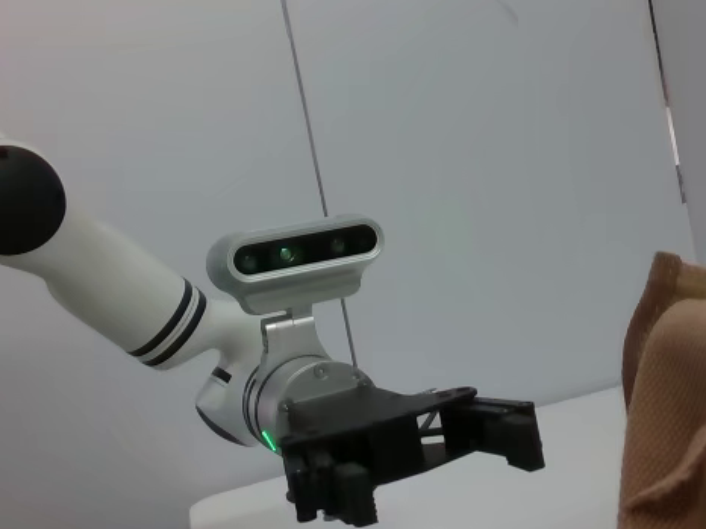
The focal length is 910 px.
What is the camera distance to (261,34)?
0.944 meters

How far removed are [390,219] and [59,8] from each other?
388 mm

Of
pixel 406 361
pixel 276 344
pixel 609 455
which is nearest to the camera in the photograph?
pixel 276 344

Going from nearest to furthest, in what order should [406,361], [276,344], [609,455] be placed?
[276,344]
[609,455]
[406,361]

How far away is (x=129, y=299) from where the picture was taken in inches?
23.27

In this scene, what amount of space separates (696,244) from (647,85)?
7.72 inches

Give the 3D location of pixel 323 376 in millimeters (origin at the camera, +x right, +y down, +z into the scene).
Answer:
(-18, 69, 569)

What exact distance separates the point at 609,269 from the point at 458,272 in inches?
7.28

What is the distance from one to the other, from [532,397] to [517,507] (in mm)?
277

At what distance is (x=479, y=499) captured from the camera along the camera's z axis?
80.2cm

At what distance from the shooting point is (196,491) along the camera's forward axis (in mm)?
962

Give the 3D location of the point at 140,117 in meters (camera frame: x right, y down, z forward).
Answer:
(-0.211, -0.147, 0.927)

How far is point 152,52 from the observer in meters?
0.925

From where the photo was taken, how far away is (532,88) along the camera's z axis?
3.314 ft

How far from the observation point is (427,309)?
3.287 ft

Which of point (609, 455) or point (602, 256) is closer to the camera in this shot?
point (609, 455)

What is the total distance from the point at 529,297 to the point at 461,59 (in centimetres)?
27.6

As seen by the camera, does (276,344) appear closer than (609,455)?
Yes

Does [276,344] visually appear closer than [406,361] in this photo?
Yes

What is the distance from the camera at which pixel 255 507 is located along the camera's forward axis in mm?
903

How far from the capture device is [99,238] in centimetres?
57.7

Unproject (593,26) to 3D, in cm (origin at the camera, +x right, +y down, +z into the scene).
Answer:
(27.1, -26.9, 102.0)

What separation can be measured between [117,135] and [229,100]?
11.5 centimetres
